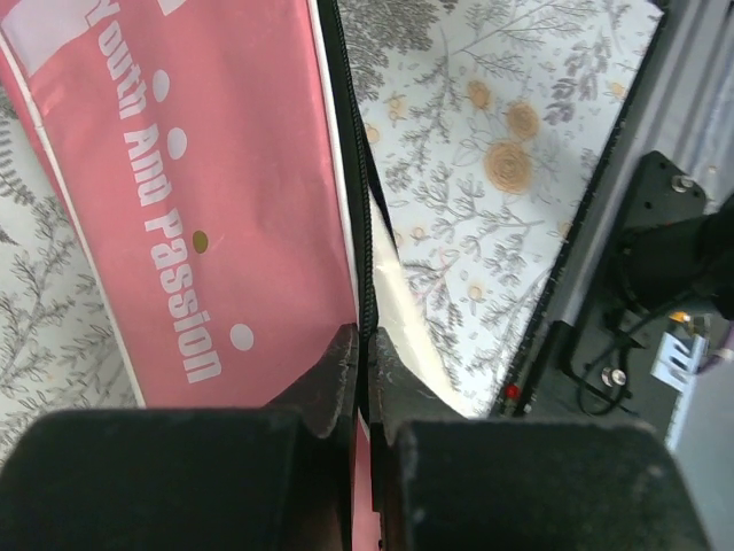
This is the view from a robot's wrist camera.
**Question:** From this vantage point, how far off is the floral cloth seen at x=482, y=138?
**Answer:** 31.5 centimeters.

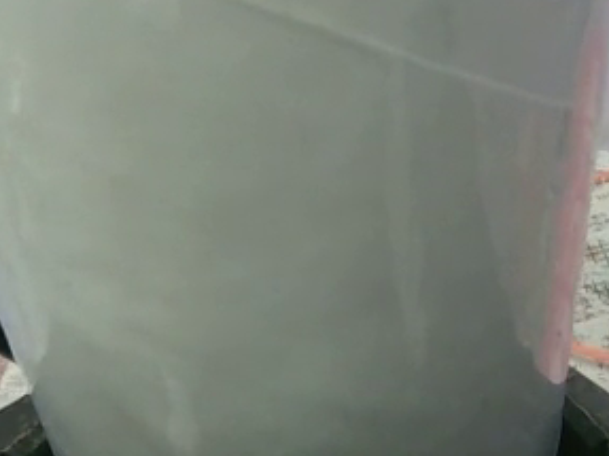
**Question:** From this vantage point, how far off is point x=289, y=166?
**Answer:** 6.2 centimeters.

